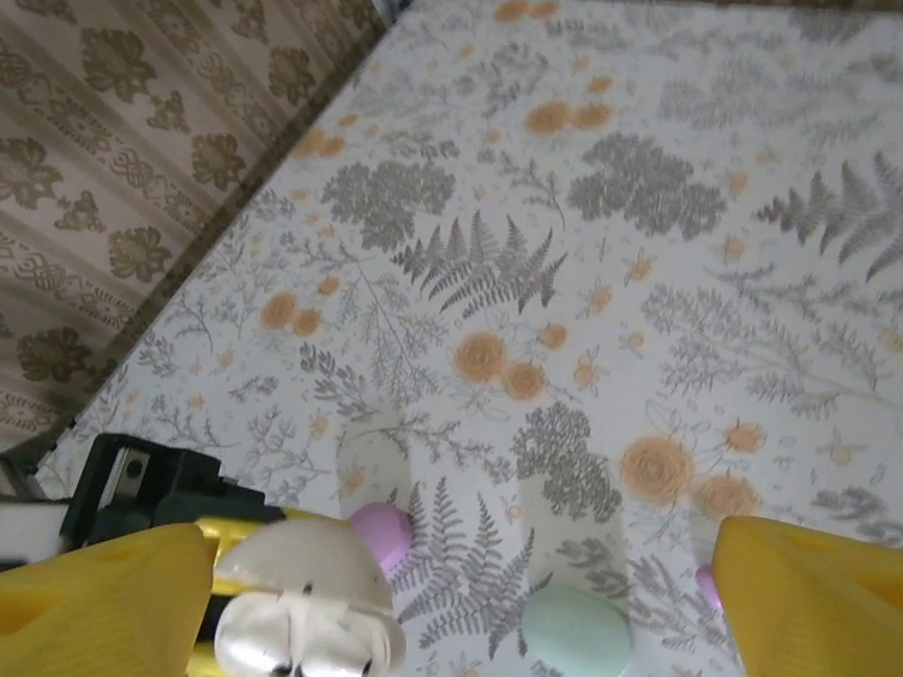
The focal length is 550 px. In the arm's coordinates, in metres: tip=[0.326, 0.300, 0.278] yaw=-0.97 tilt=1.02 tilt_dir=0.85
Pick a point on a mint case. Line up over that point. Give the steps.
Mint case: at (576, 631)
Going straight down, the gripper lands at: (636, 622)
Gap right in the image ≈ -0.028 m
Gap up in the image ≈ -0.004 m
Image right, in the arm's axes = (cos(yaw), sin(yaw)) = (cos(-0.97), sin(-0.97)) = (0.565, -0.825)
Image up, in the arm's axes = (-sin(yaw), cos(yaw)) = (0.825, 0.565)
Move = gap right * image right + gap up * image up = -0.028 * (0.565, -0.825) + (-0.004) * (0.825, 0.565) = (-0.019, 0.021) m
Goal = tip + move = (0.326, 0.300) + (-0.019, 0.021) = (0.307, 0.321) m
Distance to move = sqrt((-0.019)^2 + 0.021^2) = 0.028 m
Lined up before moving (within 0.02 m)? 0.028 >= 0.02, so no
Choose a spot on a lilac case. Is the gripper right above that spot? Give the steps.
Lilac case: at (381, 532)
Going straight down, the gripper lands at: (636, 622)
Gap right in the image ≈ -0.147 m
Gap up in the image ≈ 0.057 m
Image right, in the arm's axes = (cos(yaw), sin(yaw)) = (cos(-0.97), sin(-0.97)) = (0.565, -0.825)
Image up, in the arm's axes = (-sin(yaw), cos(yaw)) = (0.825, 0.565)
Move = gap right * image right + gap up * image up = -0.147 * (0.565, -0.825) + 0.057 * (0.825, 0.565) = (-0.036, 0.153) m
Goal = tip + move = (0.326, 0.300) + (-0.036, 0.153) = (0.290, 0.453) m
Distance to move = sqrt((-0.036)^2 + 0.153^2) = 0.157 m
Lined up (within 0.02 m)? 0.157 >= 0.02, so no
